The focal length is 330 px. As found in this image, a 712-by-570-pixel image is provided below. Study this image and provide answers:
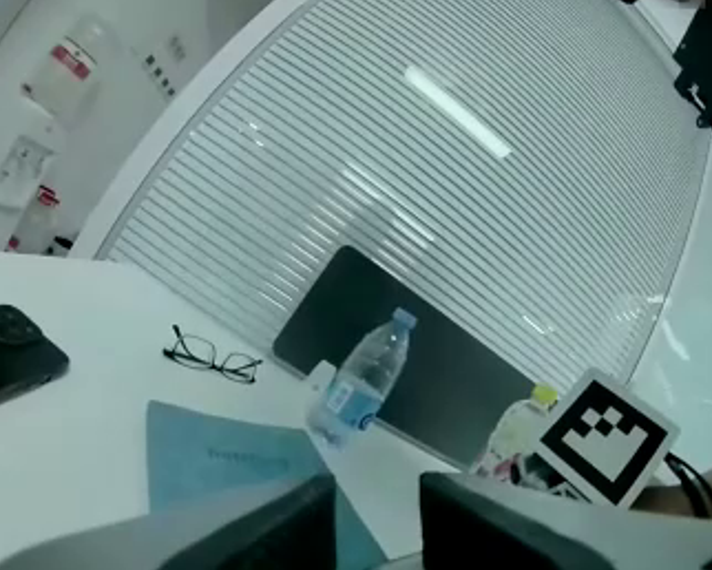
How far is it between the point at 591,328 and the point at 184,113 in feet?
3.357

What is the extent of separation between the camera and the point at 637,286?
752mm

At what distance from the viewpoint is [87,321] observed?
278 mm

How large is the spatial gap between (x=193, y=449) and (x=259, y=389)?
0.220 m

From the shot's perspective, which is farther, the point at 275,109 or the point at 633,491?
the point at 275,109

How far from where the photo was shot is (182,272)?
0.587 m

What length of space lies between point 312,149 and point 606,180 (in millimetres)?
753

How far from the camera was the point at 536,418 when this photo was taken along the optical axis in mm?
355

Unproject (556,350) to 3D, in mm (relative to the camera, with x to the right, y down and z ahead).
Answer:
(475, 152, 706)

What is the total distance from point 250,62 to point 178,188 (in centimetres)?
29.5

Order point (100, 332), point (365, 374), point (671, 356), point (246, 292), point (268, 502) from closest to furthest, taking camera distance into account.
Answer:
point (268, 502) → point (100, 332) → point (365, 374) → point (246, 292) → point (671, 356)

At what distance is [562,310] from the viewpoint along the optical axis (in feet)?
2.328

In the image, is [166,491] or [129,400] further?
[129,400]

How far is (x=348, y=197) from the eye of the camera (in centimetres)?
63.7

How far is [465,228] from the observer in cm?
67.2

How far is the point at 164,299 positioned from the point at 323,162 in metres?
0.380

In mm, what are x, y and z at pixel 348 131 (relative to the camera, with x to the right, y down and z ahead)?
(-17, -307, 638)

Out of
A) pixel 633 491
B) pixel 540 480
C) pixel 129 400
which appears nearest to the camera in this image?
pixel 633 491

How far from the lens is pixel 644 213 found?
2.495 feet

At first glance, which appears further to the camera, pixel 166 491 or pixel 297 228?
pixel 297 228

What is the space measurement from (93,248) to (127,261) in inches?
2.63

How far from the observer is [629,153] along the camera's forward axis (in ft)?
2.478

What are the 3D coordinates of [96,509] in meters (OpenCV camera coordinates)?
(-0.131, 0.109, 0.122)
